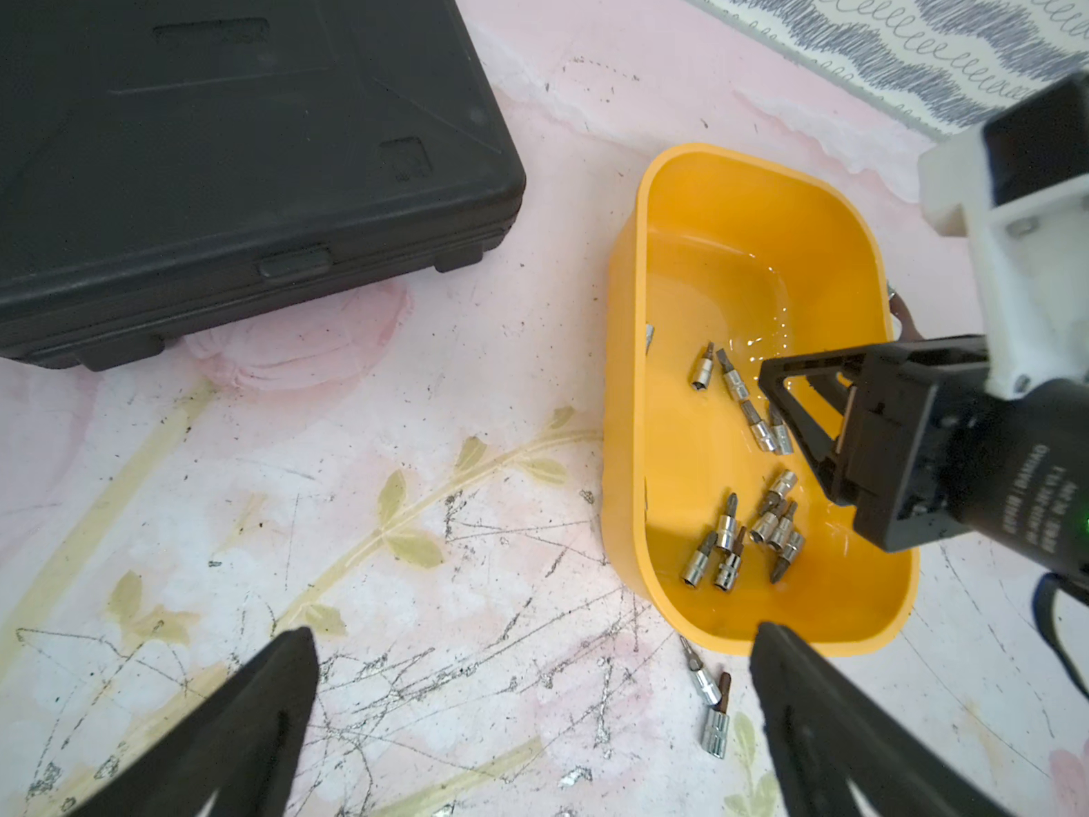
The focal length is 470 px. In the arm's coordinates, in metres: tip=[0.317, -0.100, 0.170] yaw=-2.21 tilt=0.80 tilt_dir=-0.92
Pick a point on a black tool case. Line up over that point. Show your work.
Black tool case: at (163, 162)
Going straight down, the gripper lands at: (450, 588)
Offset right in the image ≈ -0.126 m
Offset up in the image ≈ 0.152 m
Image right, in the arm's axes = (cos(yaw), sin(yaw)) = (cos(-2.21), sin(-2.21)) = (-0.597, -0.803)
Image up, in the arm's axes = (-sin(yaw), cos(yaw)) = (0.803, -0.597)
Move = offset right * image right + offset up * image up = -0.126 * (-0.597, -0.803) + 0.152 * (0.803, -0.597) = (0.197, 0.010) m
Goal = tip + move = (0.317, -0.100) + (0.197, 0.010) = (0.514, -0.090) m
Length of the move = sqrt(0.197^2 + 0.010^2) = 0.197 m
Lined up to begin with (within 0.02 m)? 0.197 >= 0.02, so no
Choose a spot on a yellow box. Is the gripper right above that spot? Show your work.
Yellow box: at (747, 262)
Going straight down, the gripper lands at: (450, 588)
Offset right in the image ≈ 0.197 m
Offset up in the image ≈ 0.198 m
Image right, in the arm's axes = (cos(yaw), sin(yaw)) = (cos(-2.21), sin(-2.21)) = (-0.597, -0.803)
Image up, in the arm's axes = (-sin(yaw), cos(yaw)) = (0.803, -0.597)
Move = offset right * image right + offset up * image up = 0.197 * (-0.597, -0.803) + 0.198 * (0.803, -0.597) = (0.041, -0.276) m
Goal = tip + move = (0.317, -0.100) + (0.041, -0.276) = (0.358, -0.376) m
Length of the move = sqrt(0.041^2 + (-0.276)^2) = 0.279 m
Lined up (within 0.02 m)? 0.279 >= 0.02, so no
